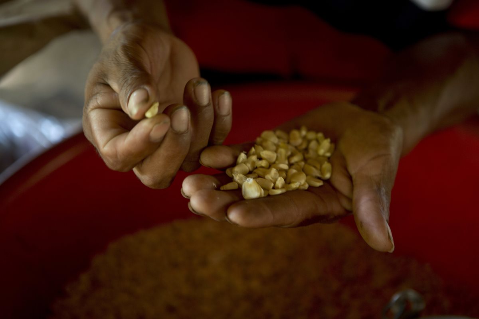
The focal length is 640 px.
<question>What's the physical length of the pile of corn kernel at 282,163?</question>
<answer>85 mm</answer>
